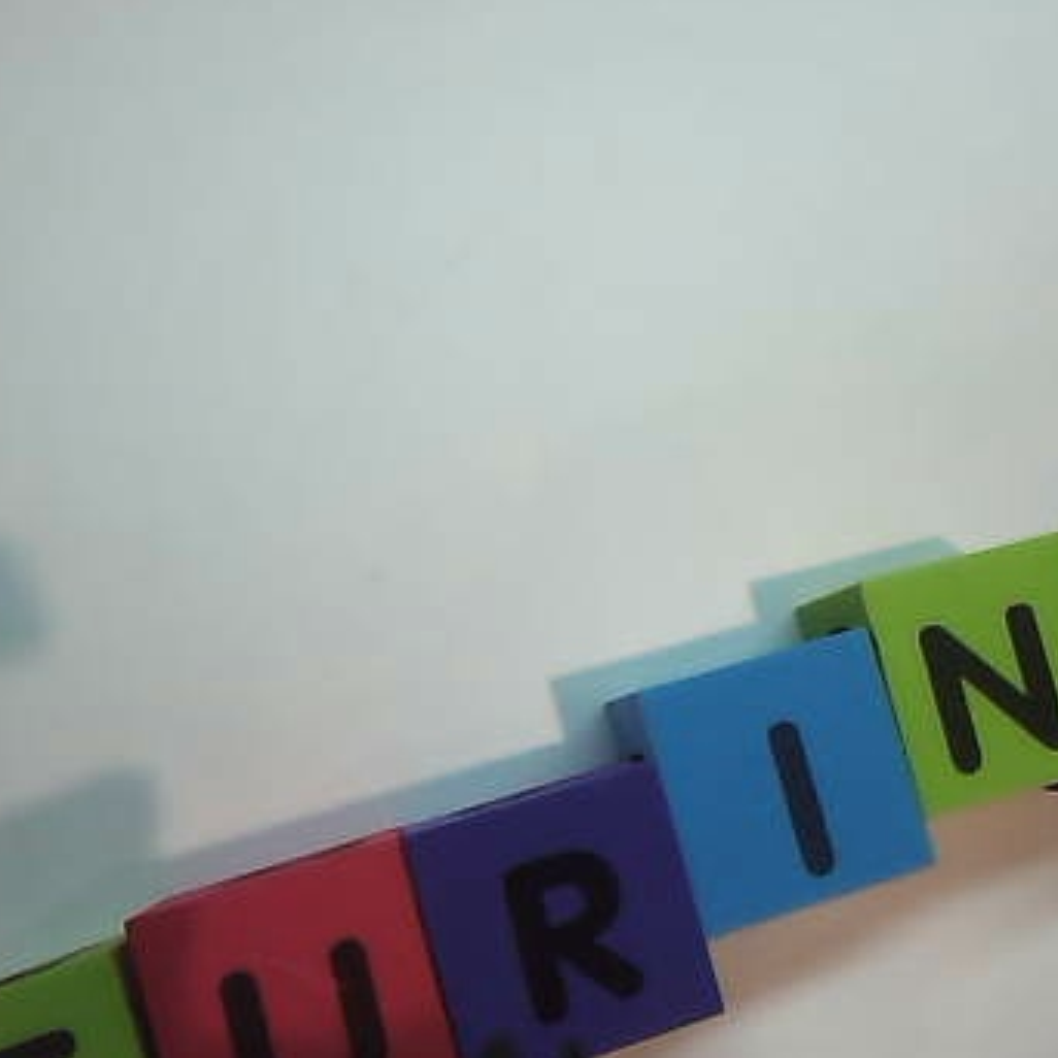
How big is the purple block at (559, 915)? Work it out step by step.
True size: about 5.0 cm
Opposite edges: (523, 792), (600, 1050)
Apparent size = sqrt((600 - 523)^2 + (1050 - 792)^2) = 269 px
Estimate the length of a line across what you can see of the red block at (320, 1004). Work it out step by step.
True size: about 5.0 cm
Opposite edges: (156, 1054), (431, 971)
Apparent size = sqrt((431 - 156)^2 + (1054 - 971)^2) = 287 px
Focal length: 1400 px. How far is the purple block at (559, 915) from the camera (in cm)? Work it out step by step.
Distance from the camera = focal length * true size / apparent size = 1400 * 5.0 / 269 = 26.0 cm
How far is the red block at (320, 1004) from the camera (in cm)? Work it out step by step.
Distance from the camera = focal length * true size / apparent size = 1400 * 5.0 / 287 = 24.4 cm
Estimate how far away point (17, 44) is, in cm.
32.7
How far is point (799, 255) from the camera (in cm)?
35.3
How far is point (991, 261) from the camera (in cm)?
36.2
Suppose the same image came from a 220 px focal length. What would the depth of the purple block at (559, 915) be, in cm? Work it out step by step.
Distance from the camera = focal length * true size / apparent size = 220 * 5.0 / 269 = 4.1 cm
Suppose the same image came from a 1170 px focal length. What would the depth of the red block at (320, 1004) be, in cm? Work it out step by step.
Distance from the camera = focal length * true size / apparent size = 1170 * 5.0 / 287 = 20.4 cm
